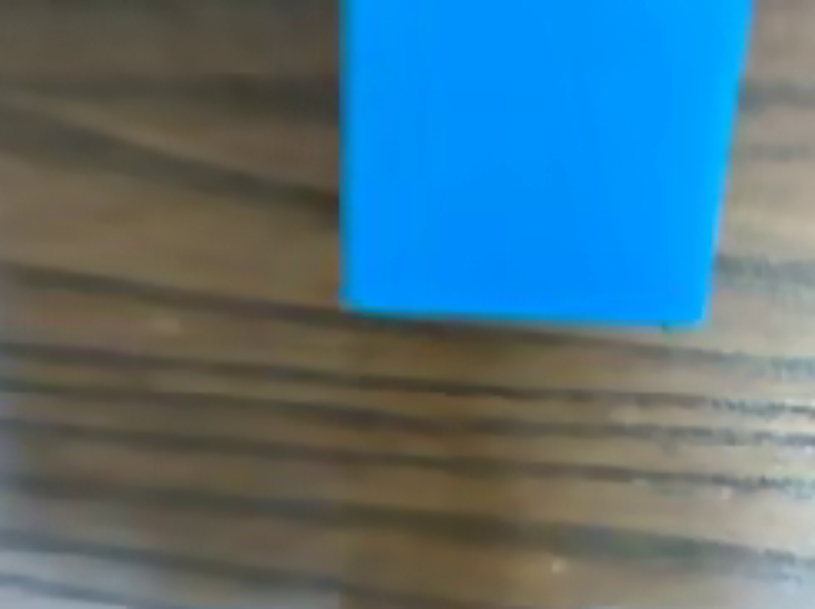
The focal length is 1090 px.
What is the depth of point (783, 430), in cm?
10.9
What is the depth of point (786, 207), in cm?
9.9
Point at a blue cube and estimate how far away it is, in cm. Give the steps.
Position in the image: (547, 28)
Endpoints: (344, 108), (733, 127)
Span in the image = sqrt((733 - 344)^2 + (127 - 108)^2) = 389 px
Physical span ≈ 2.6 cm
Depth = focal length * physical span / span in the image = 1090 * 2.6 / 389 = 7.3 cm
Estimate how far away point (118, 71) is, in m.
0.096
